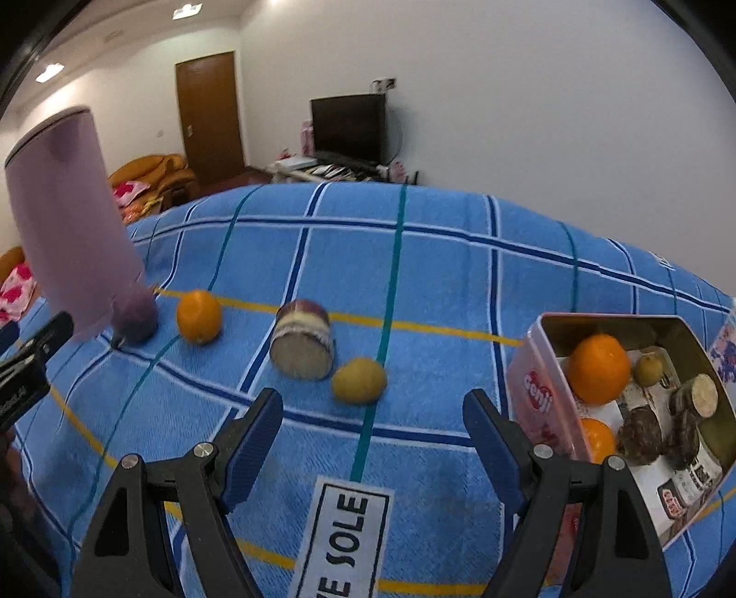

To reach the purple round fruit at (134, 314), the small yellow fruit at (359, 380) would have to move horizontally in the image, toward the left.
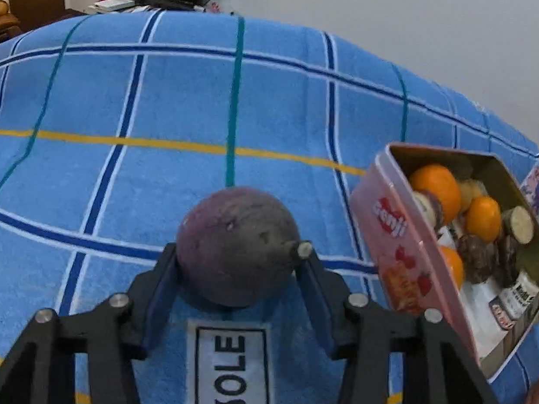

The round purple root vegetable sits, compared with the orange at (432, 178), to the left in the photo.
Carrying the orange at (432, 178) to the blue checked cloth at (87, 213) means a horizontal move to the left in the frame.
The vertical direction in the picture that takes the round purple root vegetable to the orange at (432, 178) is up.
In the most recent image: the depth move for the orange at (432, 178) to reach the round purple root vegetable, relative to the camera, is closer
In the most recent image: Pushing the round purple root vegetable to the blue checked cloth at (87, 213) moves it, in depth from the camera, farther
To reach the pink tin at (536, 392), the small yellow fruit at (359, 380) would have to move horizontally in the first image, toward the right.
